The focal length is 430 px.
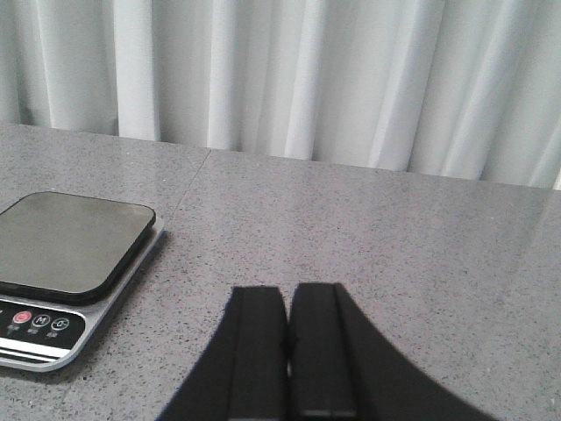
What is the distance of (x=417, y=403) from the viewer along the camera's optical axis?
0.065 meters

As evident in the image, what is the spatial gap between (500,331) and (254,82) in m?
0.486

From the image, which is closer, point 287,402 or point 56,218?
point 287,402

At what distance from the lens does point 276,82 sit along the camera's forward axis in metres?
0.686

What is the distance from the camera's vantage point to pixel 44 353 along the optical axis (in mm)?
296

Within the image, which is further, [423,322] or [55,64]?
[55,64]

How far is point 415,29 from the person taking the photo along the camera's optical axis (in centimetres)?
61.6

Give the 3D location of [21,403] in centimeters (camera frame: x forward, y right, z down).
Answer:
(28.4, -16.8, 13.3)

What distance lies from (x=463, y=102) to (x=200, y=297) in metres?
0.522

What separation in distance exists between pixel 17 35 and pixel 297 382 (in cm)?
79.1

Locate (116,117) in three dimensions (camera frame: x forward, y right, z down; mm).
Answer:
(749, -279, -142)

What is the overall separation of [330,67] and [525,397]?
50.3 centimetres

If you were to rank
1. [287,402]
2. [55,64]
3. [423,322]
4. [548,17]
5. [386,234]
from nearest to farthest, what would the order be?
1. [287,402]
2. [423,322]
3. [386,234]
4. [548,17]
5. [55,64]

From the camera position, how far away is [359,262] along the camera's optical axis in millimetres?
467

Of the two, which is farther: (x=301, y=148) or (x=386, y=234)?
(x=301, y=148)

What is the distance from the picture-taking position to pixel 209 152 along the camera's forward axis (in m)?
0.698

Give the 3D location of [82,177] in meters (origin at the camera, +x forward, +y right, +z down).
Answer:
(0.572, -0.257, -0.030)

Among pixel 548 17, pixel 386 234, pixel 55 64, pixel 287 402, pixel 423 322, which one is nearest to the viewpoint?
pixel 287 402

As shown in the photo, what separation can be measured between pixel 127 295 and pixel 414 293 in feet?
0.894

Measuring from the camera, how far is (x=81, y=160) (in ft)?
2.026

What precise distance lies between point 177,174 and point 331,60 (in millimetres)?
292

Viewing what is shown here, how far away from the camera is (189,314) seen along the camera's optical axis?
1.220 ft

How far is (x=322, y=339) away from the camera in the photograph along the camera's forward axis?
3.44 inches
